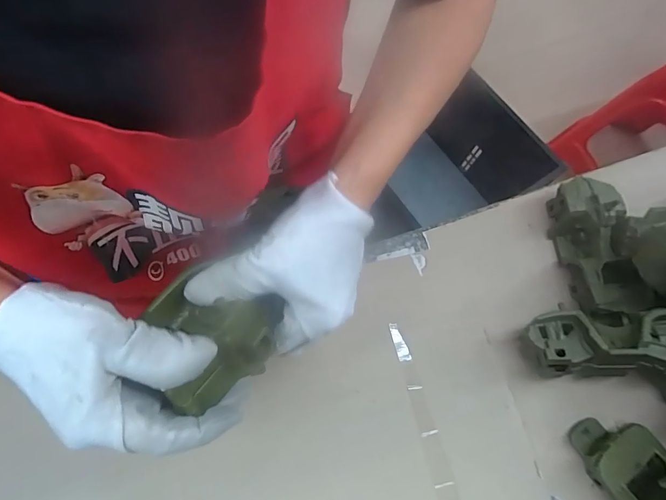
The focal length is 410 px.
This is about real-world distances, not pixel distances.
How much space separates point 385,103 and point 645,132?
164.1 cm

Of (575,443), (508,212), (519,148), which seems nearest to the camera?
(575,443)

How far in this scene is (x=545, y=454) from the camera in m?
0.48

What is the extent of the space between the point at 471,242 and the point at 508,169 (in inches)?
29.15

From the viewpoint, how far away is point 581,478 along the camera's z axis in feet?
1.57

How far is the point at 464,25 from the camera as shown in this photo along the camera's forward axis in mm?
302

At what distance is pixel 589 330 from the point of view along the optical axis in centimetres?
45.0

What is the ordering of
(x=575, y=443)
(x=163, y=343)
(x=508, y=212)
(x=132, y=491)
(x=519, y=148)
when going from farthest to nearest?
1. (x=519, y=148)
2. (x=508, y=212)
3. (x=575, y=443)
4. (x=132, y=491)
5. (x=163, y=343)

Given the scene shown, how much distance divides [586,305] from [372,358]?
0.889 feet

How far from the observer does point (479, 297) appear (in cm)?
53.6

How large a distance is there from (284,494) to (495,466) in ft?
0.77

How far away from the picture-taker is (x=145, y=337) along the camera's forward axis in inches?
8.10

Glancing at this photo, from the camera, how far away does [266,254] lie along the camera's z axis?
0.23 meters

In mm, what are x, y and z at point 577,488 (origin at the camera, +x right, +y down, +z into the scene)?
(267, 262, 473)

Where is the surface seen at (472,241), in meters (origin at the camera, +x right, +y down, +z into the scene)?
(0.182, -0.011, 0.557)

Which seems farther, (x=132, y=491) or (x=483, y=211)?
(x=483, y=211)

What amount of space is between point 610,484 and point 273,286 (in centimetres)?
43.0

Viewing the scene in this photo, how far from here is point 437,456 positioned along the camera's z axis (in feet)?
1.54

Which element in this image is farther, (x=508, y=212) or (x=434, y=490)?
(x=508, y=212)

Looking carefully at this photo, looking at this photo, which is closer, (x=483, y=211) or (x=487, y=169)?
(x=483, y=211)

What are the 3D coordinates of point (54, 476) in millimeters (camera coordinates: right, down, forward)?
(-305, 247, 429)

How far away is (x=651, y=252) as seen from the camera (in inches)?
18.52

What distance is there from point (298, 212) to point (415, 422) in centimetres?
34.3
